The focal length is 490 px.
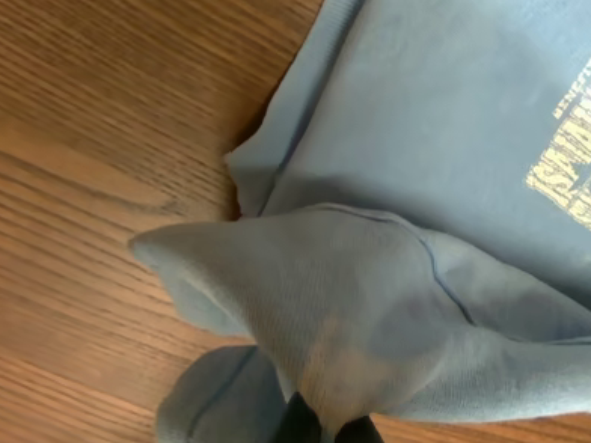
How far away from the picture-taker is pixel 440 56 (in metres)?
0.19

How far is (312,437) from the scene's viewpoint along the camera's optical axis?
0.237 feet

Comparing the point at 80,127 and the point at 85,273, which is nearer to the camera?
the point at 80,127

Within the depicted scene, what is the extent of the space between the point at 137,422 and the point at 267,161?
6.51 inches

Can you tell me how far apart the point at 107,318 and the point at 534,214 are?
0.20m

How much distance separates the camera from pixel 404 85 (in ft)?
0.63

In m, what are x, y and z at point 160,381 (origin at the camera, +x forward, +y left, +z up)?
(0.255, 0.070, -0.083)

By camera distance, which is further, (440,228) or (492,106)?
(440,228)

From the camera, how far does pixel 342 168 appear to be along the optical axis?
204 millimetres

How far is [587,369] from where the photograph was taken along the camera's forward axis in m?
0.20

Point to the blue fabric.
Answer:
(342, 317)

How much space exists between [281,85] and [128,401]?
0.601 ft

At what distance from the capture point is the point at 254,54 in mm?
189

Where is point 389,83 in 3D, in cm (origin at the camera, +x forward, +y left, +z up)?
(19.1, -3.7, 5.4)

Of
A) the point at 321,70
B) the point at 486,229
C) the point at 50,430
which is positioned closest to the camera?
the point at 321,70

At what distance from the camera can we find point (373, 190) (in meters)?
0.21

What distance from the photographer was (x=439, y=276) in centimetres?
20.5

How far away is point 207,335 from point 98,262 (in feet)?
0.20
